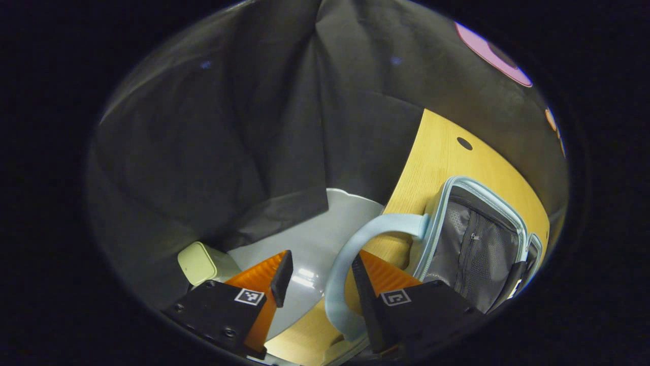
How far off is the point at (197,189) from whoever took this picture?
Around 365 mm
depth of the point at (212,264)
Around 451 mm
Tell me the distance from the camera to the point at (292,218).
Around 796 mm
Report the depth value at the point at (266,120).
Around 431 mm
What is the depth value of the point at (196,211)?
Around 398 mm
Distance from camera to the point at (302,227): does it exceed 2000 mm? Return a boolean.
False
